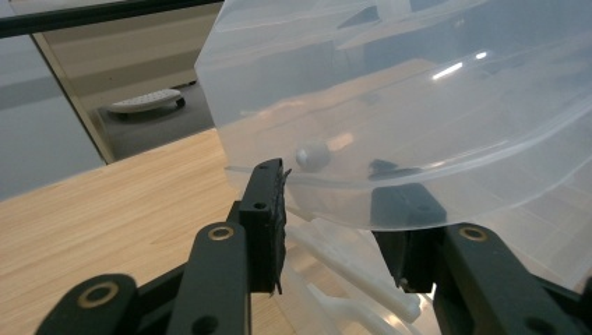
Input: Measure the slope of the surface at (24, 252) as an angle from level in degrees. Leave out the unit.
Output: 0
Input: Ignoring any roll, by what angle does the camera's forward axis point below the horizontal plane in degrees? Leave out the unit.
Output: 38
